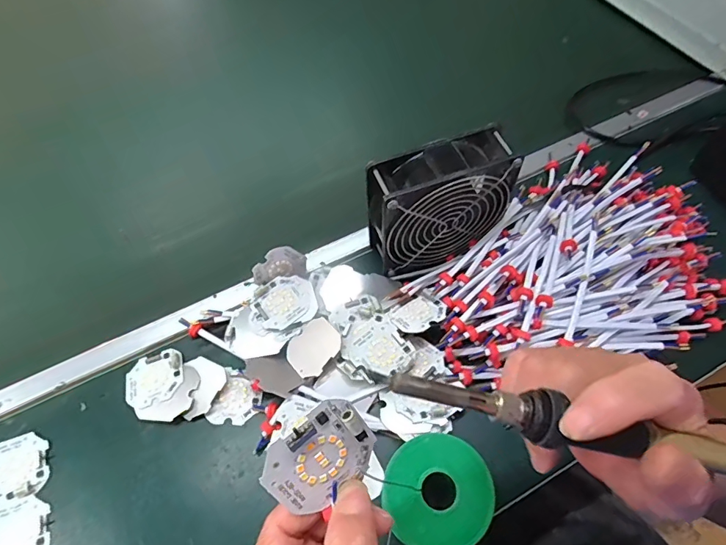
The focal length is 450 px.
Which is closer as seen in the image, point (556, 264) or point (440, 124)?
point (556, 264)

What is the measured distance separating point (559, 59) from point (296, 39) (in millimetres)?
526

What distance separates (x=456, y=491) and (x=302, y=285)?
0.693 feet

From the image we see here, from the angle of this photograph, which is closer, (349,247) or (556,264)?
(556,264)

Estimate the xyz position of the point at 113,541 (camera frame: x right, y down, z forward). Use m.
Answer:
(-0.180, 0.195, 0.330)

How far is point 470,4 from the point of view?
772 millimetres

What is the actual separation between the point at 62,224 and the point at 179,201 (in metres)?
0.186

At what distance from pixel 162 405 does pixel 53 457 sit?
0.090 metres

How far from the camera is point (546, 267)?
38.3cm

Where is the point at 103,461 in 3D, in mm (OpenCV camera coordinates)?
(-202, 148, 357)

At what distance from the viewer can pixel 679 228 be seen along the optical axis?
14.90 inches

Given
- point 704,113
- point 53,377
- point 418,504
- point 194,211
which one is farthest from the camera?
point 194,211

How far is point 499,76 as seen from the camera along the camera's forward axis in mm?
776

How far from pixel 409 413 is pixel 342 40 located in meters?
0.786

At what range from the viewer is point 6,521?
0.339 m

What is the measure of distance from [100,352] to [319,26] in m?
0.755

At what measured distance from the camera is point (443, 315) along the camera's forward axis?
1.238 ft

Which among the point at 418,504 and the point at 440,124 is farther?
the point at 440,124

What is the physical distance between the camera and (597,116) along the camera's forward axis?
551 mm

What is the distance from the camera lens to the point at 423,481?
0.279m

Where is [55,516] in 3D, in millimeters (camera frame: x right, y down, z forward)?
(-229, 182, 341)

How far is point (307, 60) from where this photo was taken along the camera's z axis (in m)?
0.936

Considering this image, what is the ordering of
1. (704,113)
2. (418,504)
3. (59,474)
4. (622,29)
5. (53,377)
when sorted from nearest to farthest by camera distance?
(418,504), (59,474), (53,377), (704,113), (622,29)
